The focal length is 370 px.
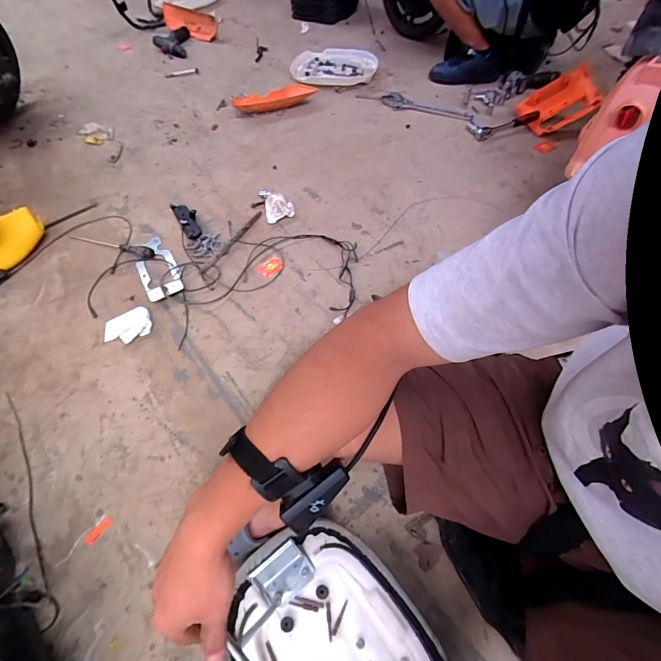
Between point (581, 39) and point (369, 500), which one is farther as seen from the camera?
point (581, 39)

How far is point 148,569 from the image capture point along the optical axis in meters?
0.66

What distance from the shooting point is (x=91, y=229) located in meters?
1.11

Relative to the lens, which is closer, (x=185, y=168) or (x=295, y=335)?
(x=295, y=335)

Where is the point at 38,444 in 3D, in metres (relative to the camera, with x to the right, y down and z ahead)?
(-0.625, 0.245, 0.784)

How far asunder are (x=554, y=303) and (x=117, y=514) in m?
0.82

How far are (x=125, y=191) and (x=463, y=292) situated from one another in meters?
1.27

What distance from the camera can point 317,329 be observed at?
916mm

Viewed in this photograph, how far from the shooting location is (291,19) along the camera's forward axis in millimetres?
1931

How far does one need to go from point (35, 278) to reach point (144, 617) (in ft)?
2.94

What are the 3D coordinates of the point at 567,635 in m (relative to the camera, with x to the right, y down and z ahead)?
(0.228, 0.293, 0.352)

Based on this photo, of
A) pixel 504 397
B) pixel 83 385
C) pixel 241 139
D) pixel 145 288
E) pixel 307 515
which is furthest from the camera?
pixel 241 139

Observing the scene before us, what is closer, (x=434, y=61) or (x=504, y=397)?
(x=504, y=397)

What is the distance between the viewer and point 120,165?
4.153 feet

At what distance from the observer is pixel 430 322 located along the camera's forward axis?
0.27m

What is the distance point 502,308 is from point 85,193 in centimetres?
139.8

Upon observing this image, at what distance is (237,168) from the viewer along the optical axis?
4.126 ft

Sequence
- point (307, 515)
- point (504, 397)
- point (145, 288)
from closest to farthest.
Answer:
1. point (307, 515)
2. point (504, 397)
3. point (145, 288)

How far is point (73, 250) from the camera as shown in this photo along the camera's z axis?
1061mm

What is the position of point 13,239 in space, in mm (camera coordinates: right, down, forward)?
(-863, -249, 997)

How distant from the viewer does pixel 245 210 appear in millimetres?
1126

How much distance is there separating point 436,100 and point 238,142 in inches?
31.64

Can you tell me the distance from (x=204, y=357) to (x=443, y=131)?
46.07 inches
